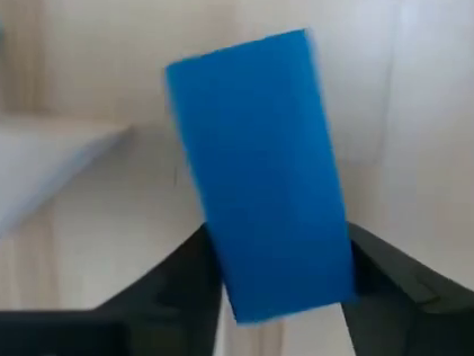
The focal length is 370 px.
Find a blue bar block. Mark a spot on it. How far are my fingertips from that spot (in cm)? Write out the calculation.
Where the fingertips would meet: pixel (276, 239), depth: about 10.9 cm
Blue bar block: pixel (264, 172), depth: about 8.1 cm
Forward = object depth - fingertip depth = 8.1 - 10.9 = -2.8 cm
Right of the fingertips: about -0.5 cm
Down from the fingertips: about -1.9 cm
Distance = sqrt(forward^2 + right^2 + down^2) = sqrt((-2.8)^2 + (-0.5)^2 + (-1.9)^2) = 3.4 cm
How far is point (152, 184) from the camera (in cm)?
10.6
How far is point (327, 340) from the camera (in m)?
0.12
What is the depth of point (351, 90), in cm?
10.0
